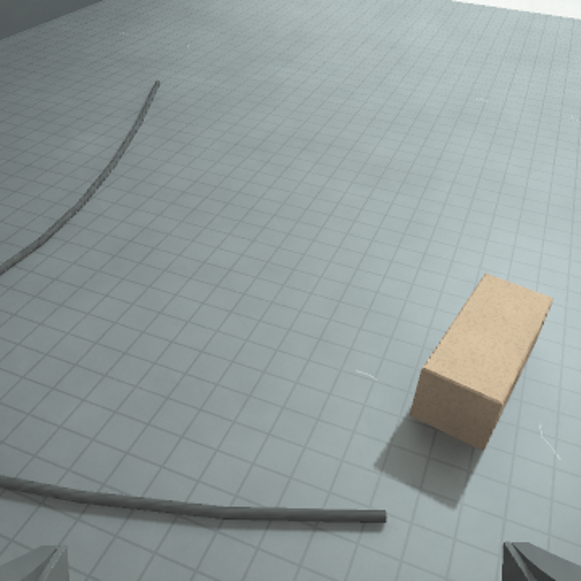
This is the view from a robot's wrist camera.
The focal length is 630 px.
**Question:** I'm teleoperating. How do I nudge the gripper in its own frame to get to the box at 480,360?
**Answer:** You'd move 3.2in to the right, 0.5in up and 4.9in forward.

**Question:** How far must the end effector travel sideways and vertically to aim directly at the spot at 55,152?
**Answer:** Approximately 6.3in to the left and 4.4in up.

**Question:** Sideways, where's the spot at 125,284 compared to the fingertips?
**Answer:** About 3.3in to the left.

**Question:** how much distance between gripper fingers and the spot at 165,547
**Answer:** Close to 3.8in.

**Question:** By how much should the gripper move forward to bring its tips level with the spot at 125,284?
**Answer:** Approximately 8.0in.

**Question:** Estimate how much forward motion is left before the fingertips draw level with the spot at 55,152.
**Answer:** I'd say 12.9in.

